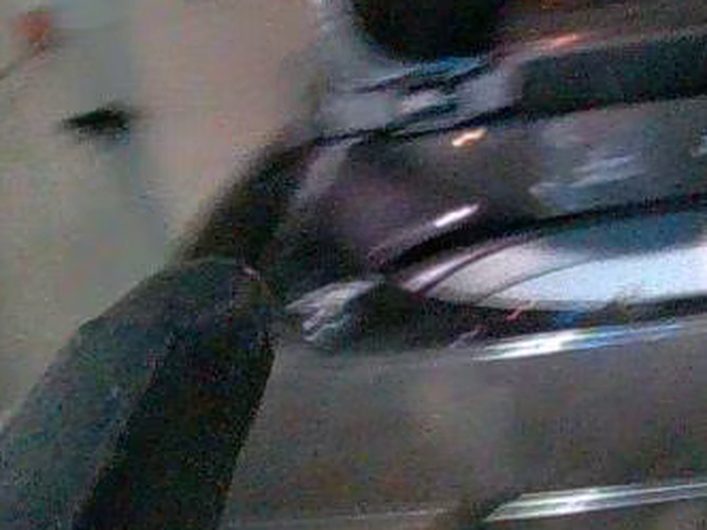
Operator: What's the spatial distance between the spot at (471, 47) and the drum located at (705, 265)? Round it.
Robot: 10 inches
Operator: What's the spatial distance between the spot at (352, 450) and the spot at (337, 130)? Round it.
Robot: 15 inches
Operator: What's the spatial distance between the spot at (673, 226) and the spot at (360, 301)? Round it.
Robot: 16 inches
Operator: What's the spatial distance between the spot at (495, 96) and the spot at (531, 237)? Round it.
Robot: 4 inches
Operator: Distance of the drum located at (705, 265) from the lens? Round it.
Robot: 25 inches
Operator: Which is the closer of the two, the spot at (471, 47) or the spot at (352, 450)?
Robot: the spot at (352, 450)
Operator: Which of the spot at (673, 226) or the spot at (360, 301) is the shorter distance from the camera?
Robot: the spot at (360, 301)
